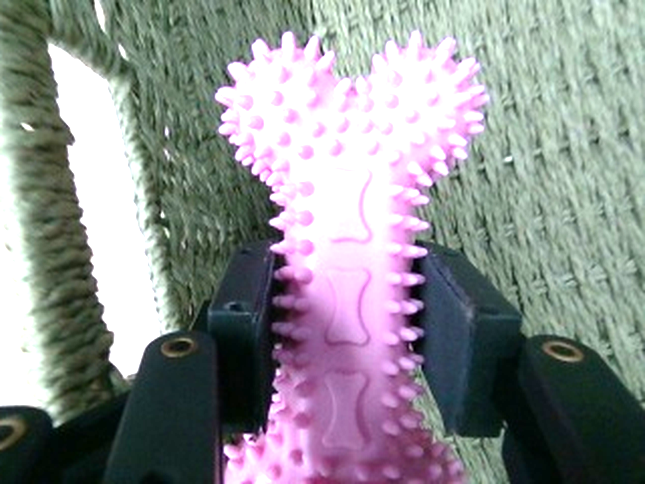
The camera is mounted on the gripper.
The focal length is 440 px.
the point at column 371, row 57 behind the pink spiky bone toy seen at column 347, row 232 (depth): 10.9 centimeters
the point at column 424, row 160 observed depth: 7.7 centimeters
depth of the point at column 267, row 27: 18.9 centimeters
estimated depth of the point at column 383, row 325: 7.3 centimeters
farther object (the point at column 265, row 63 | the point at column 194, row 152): the point at column 194, row 152
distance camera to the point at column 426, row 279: 8.3 centimeters
